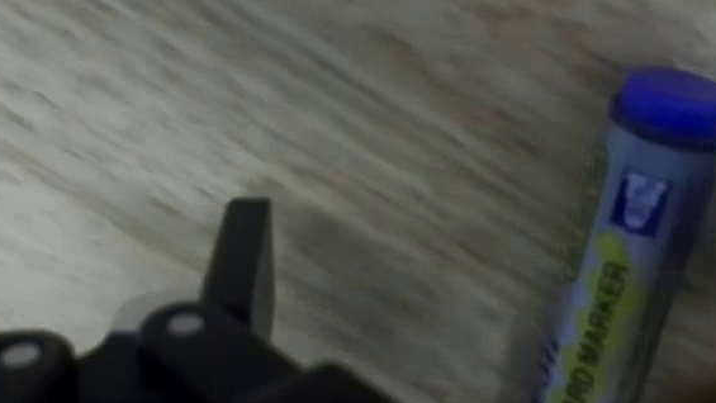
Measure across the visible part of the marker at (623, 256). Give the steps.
Actual size ~ 1.6 cm
Endpoints: (586, 246), (682, 273)
Apparent size = sqrt((682 - 586)**2 + (273 - 246)**2) = 100 px
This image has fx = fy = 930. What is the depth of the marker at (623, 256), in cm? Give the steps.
Distance = focal length * actual size / apparent size = 930 * 1.6 / 100 = 14.9 cm
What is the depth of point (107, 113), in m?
0.165
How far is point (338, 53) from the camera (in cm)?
15.7
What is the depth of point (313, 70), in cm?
15.9
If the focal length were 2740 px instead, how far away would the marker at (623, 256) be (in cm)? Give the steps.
Distance = focal length * actual size / apparent size = 2740 * 1.6 / 100 = 43.8 cm
